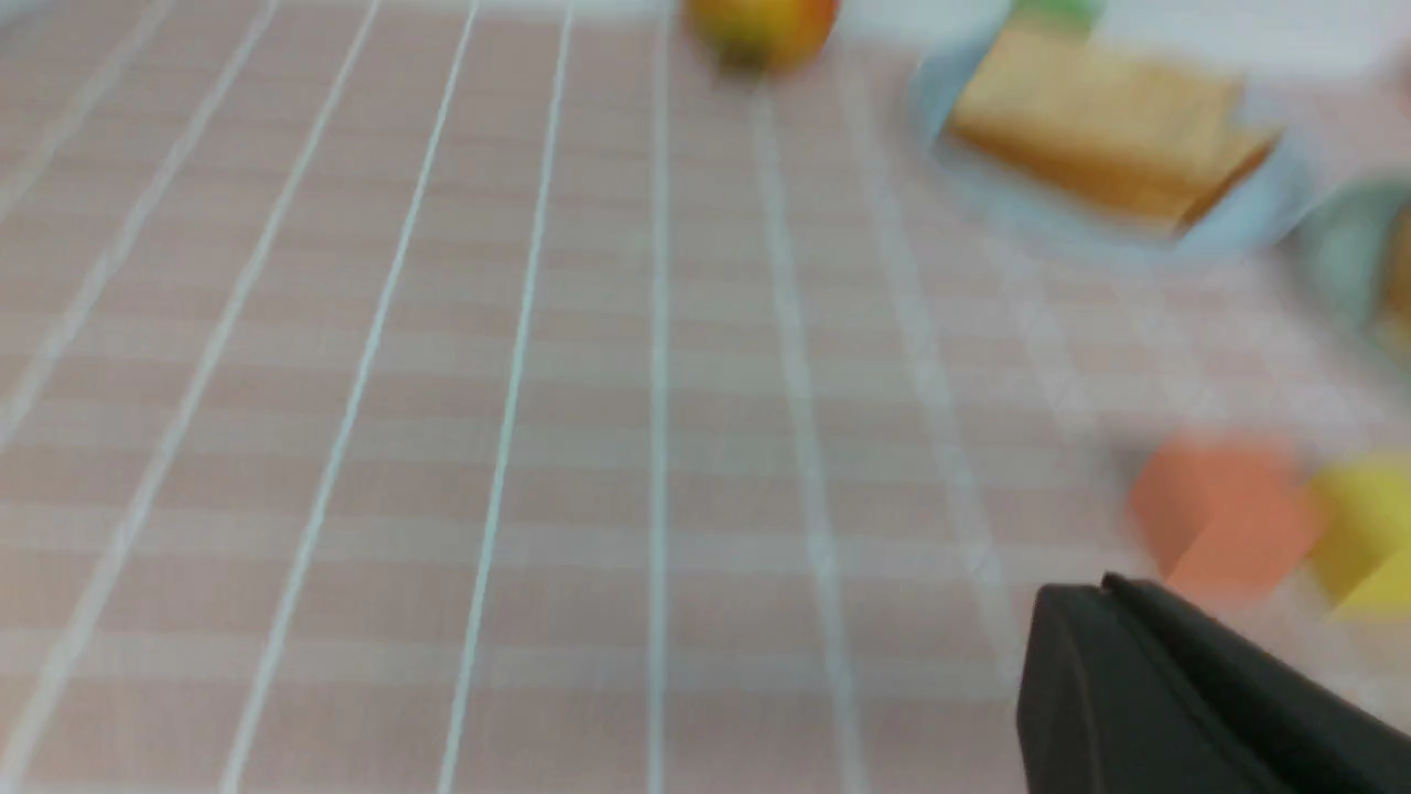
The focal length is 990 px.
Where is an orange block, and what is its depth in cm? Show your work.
Position in the image: (1221, 505)
Edge pixels: (1190, 435), (1262, 595)
Size in the image = √((1262 − 1190)² + (595 − 435)²) = 175 px
Physical size ≈ 4.8 cm
Depth = focal length × physical size ÷ size in the image = 990 × 4.8 ÷ 175 = 27.2 cm
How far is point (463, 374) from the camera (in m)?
0.299
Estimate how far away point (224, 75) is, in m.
0.393
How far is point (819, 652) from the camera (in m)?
0.248
